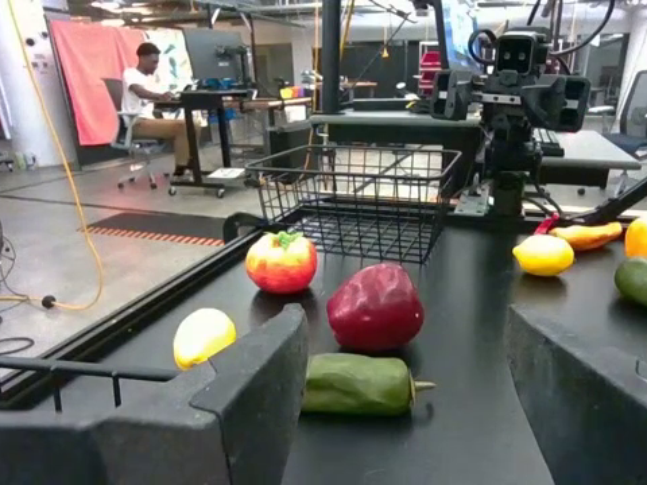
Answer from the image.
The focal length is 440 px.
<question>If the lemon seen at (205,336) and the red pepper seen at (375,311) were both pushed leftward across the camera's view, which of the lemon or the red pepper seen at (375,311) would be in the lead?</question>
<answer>the lemon</answer>
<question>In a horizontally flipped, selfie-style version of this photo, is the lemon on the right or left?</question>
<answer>right</answer>
